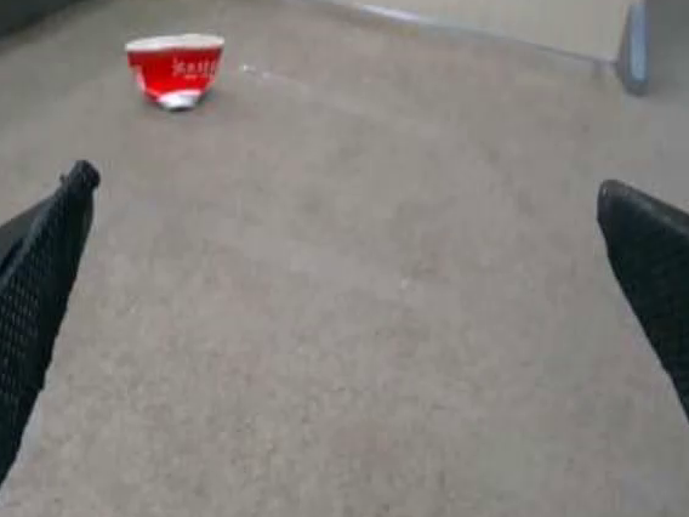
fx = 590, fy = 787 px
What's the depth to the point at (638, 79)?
Approximately 1.188 metres
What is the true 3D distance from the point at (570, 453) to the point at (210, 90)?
Approximately 0.724 metres
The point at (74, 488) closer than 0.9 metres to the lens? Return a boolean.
True
